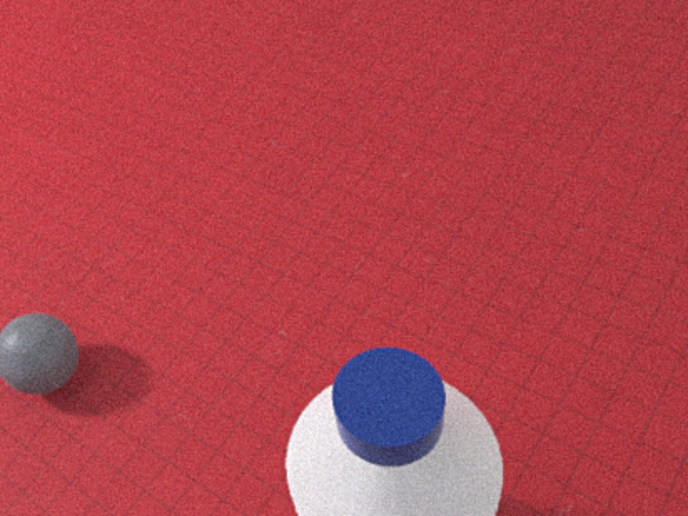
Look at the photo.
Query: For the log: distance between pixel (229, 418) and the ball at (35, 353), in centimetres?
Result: 10.2 centimetres.
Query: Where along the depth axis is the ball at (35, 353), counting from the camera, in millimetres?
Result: 335 millimetres.
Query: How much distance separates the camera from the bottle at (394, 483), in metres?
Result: 0.198 metres.
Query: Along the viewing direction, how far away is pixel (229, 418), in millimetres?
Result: 348 millimetres.
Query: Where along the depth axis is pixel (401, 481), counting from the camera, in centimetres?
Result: 19.8 centimetres.
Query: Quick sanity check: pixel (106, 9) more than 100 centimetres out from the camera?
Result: No.
